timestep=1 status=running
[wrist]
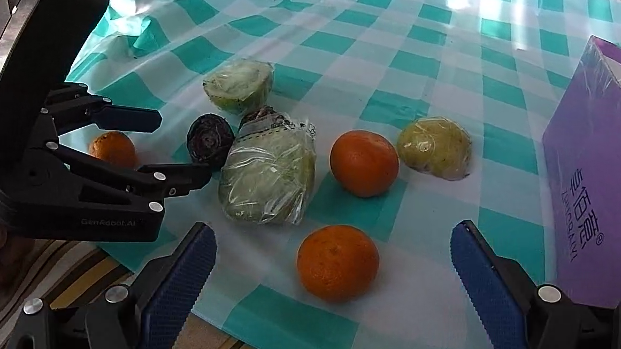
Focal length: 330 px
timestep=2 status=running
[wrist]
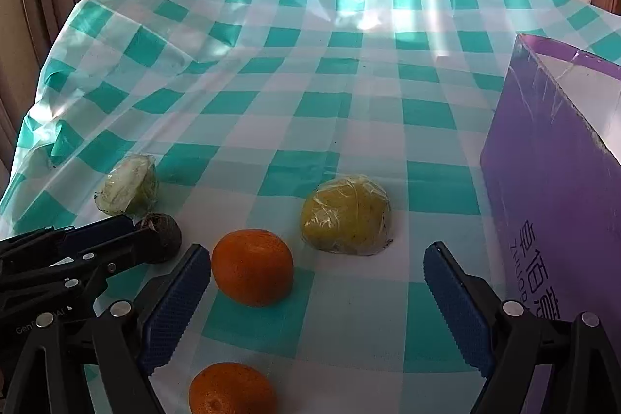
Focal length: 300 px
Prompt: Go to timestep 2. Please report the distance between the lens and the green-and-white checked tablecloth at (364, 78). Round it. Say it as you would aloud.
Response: Thirty-seven centimetres.

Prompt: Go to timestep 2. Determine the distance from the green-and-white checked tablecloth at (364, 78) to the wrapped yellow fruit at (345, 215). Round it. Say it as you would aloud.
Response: Twenty-four centimetres.

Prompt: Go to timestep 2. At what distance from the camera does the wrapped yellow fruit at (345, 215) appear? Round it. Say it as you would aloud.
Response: Eighteen centimetres.

